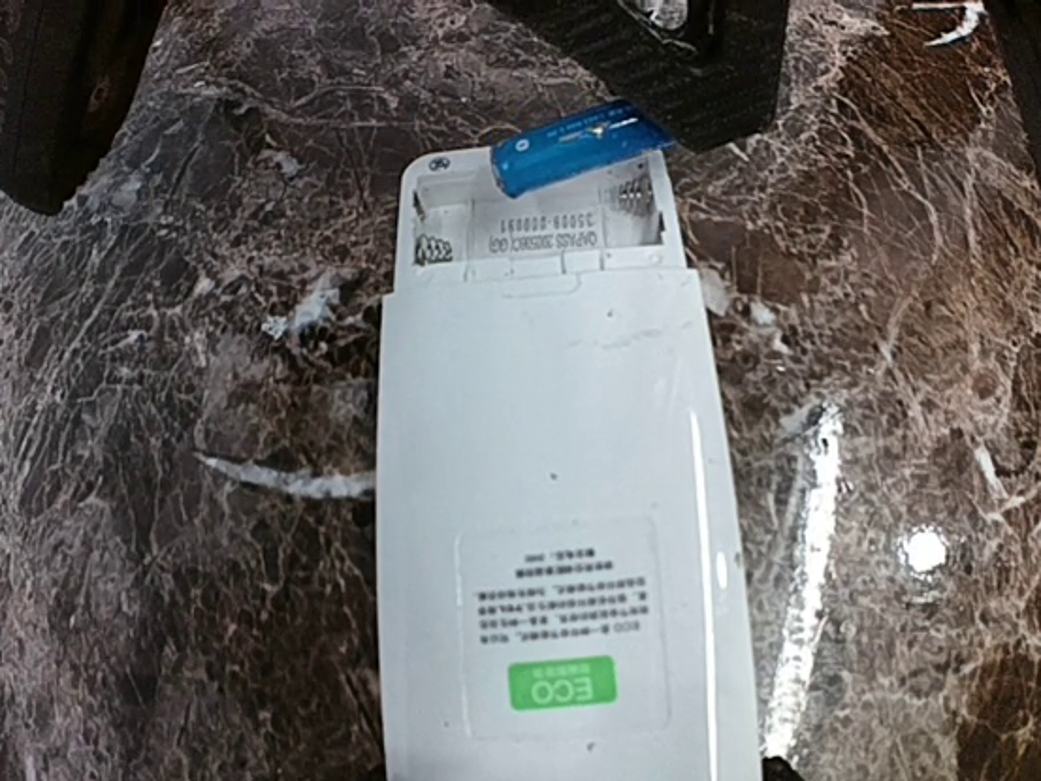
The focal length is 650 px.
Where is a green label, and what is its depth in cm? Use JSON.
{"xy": [575, 682], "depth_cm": 8.5}
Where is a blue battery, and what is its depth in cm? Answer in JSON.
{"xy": [612, 132], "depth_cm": 9.4}
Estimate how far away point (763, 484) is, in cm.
11.2
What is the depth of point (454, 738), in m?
0.084
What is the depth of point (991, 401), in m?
0.116
